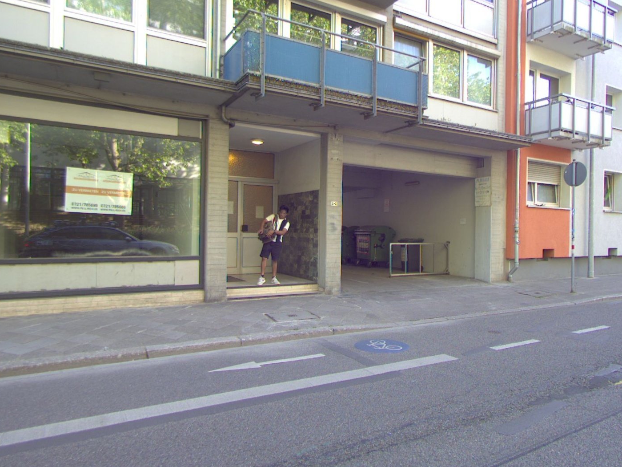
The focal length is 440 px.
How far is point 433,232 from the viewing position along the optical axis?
14010 mm

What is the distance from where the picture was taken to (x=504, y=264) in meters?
12.3

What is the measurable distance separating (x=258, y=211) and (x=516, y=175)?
24.1 ft

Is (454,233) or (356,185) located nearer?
(454,233)

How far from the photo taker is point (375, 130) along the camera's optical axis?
10010 millimetres

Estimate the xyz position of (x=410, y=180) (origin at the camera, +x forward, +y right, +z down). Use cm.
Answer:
(1487, 341, -175)

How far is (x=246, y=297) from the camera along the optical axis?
28.0 ft

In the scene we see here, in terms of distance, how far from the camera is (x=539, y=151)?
12654mm

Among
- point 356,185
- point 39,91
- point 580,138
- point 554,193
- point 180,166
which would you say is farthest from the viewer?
point 356,185

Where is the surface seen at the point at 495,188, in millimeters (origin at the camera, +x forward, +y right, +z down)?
(12053, 5156, -1208)

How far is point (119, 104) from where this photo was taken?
751 cm

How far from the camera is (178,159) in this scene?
977 cm

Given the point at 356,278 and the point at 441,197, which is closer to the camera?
the point at 356,278

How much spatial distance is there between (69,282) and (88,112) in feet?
8.85

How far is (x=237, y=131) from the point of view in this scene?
31.3ft

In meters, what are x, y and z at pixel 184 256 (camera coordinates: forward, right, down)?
(8.19, -2.34, 0.41)

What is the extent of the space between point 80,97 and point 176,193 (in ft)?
9.48

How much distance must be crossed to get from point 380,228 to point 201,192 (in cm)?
830

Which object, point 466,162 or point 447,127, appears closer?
point 447,127

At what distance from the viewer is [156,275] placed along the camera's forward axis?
7924 mm

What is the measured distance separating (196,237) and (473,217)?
7975 millimetres

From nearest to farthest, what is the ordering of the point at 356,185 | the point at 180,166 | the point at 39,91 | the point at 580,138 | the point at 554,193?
the point at 39,91 < the point at 180,166 < the point at 580,138 < the point at 554,193 < the point at 356,185

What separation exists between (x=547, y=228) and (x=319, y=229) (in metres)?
7.69
